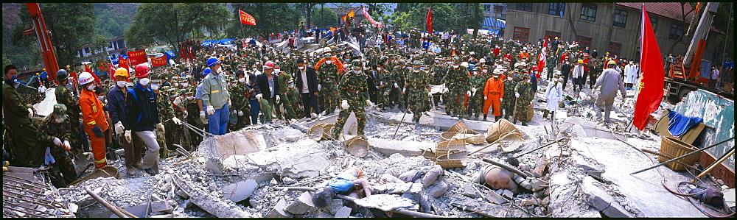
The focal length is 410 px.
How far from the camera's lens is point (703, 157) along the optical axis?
19.5 feet

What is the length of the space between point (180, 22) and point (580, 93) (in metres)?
28.5

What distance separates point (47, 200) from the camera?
4.56 metres

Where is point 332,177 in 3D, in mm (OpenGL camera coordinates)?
(-514, -955, -5828)

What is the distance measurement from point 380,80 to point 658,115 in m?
6.54

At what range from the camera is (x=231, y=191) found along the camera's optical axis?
5570 mm

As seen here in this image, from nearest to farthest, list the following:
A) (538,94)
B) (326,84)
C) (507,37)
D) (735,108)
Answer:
(735,108) → (326,84) → (538,94) → (507,37)

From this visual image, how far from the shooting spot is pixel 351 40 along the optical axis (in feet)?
98.6

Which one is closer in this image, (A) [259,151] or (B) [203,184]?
(B) [203,184]

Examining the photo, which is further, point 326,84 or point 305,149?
point 326,84

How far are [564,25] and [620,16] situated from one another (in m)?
3.46

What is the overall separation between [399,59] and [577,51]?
44.2 ft

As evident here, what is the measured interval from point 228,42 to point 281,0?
97.2ft

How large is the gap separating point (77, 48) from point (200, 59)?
842 centimetres

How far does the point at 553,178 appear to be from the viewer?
5.48 m

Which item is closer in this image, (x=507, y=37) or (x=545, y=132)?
(x=545, y=132)

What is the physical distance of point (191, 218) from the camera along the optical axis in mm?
4648

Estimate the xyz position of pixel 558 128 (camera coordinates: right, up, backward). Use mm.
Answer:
(3814, -370, -8320)

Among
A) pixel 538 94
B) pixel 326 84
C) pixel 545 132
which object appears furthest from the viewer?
pixel 538 94

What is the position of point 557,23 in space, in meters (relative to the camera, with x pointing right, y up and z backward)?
(13.69, 6.24, -29.97)

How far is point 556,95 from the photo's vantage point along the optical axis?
416 inches

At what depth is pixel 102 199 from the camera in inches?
189

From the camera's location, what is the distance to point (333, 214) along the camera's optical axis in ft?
16.5
